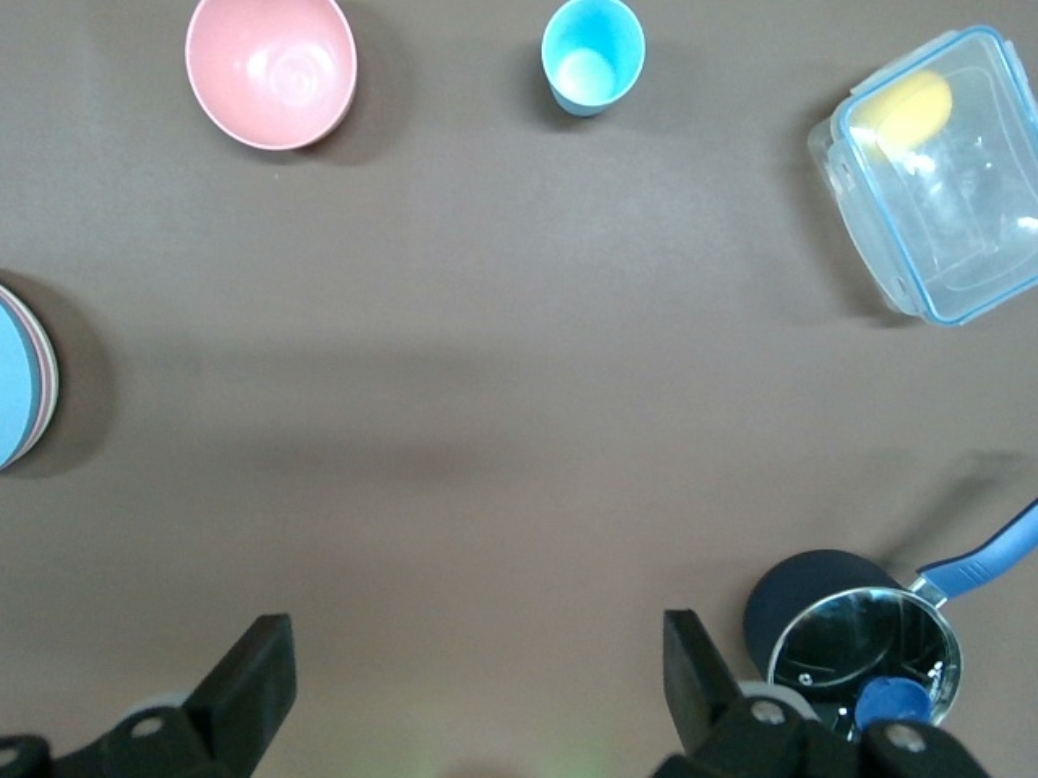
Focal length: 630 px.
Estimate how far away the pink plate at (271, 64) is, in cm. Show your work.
True size ≈ 13.7 cm
Edges: (188, 75), (356, 75)
Apparent size = 356 - 188 = 168 px
Distance from the camera = focal length * true size / apparent size = 630 * 13.7 / 168 = 51.4 cm
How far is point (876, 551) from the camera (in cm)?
61.8
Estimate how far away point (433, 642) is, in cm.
64.1
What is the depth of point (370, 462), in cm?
60.9
